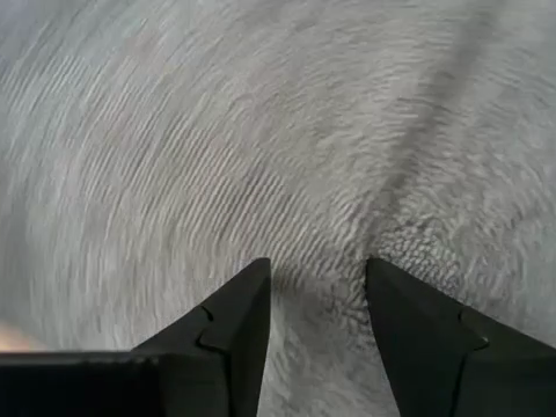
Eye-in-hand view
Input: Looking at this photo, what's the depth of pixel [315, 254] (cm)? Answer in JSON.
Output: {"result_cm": 10.7}
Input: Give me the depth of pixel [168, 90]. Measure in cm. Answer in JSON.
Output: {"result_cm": 11.9}
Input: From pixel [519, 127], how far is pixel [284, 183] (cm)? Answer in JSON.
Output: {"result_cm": 6.6}
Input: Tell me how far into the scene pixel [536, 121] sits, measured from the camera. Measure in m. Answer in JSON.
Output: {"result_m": 0.097}
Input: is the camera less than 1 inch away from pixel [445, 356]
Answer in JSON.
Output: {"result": false}
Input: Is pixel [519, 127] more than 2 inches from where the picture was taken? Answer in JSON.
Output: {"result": true}
